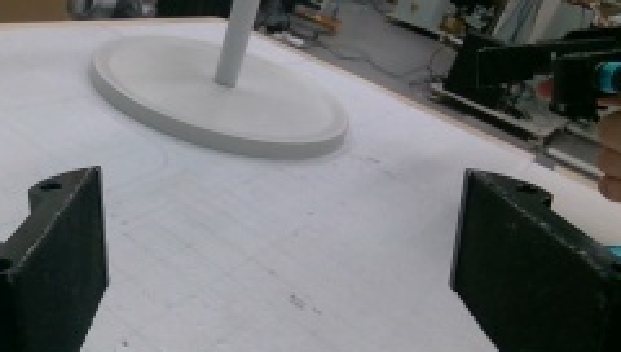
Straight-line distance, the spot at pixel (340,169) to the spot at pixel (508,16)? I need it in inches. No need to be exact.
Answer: Roughly 136 inches
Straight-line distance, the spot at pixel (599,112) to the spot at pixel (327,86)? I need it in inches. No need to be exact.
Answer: Roughly 10 inches
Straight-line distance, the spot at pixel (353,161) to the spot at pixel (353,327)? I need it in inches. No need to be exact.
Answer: Roughly 7 inches
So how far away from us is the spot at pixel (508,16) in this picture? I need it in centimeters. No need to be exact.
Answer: Roughly 352 centimeters
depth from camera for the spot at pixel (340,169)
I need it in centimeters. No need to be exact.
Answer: Roughly 40 centimeters
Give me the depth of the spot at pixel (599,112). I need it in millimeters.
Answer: Roughly 391 millimeters
